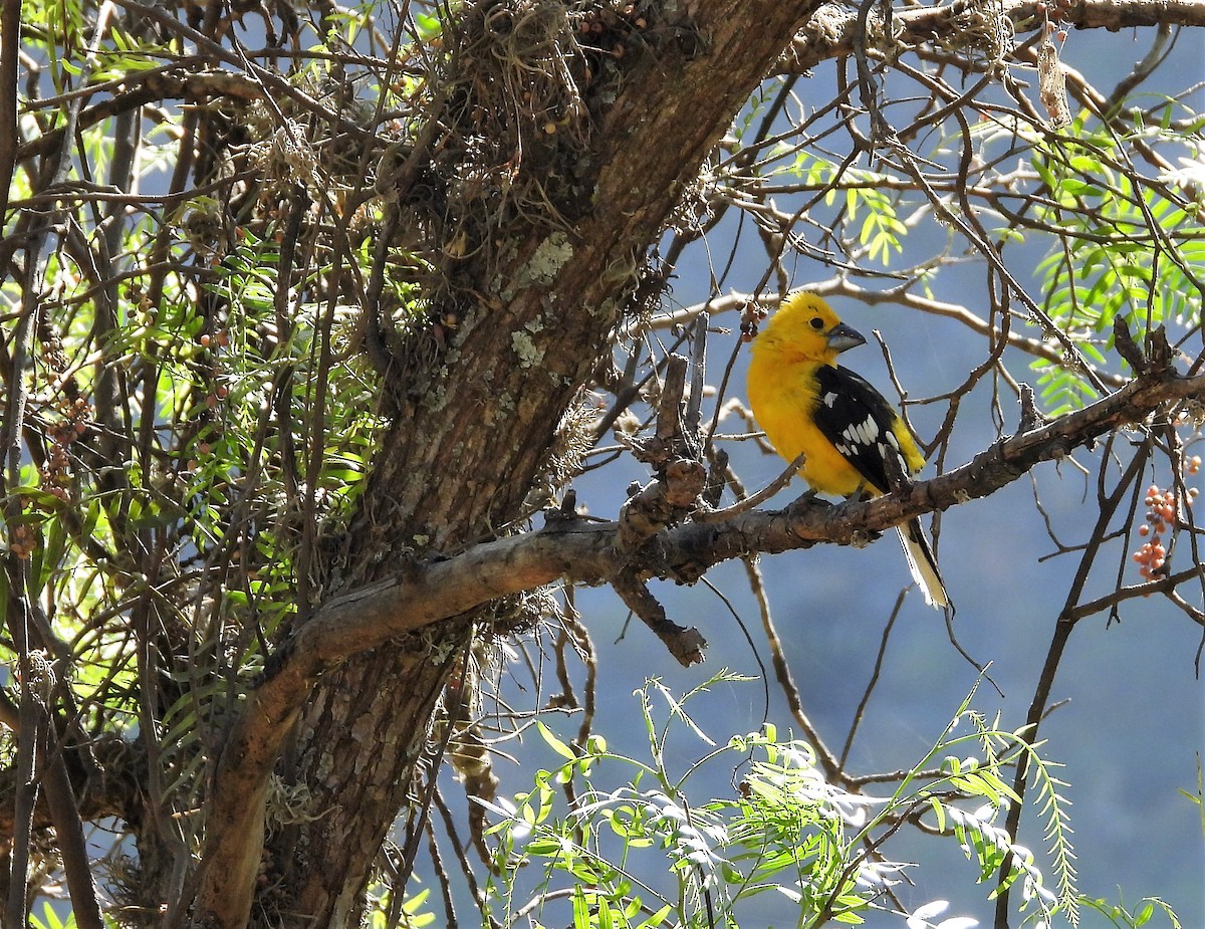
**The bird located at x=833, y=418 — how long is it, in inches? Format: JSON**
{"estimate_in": 7.7}

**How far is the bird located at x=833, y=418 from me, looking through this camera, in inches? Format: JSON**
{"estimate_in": 39.9}

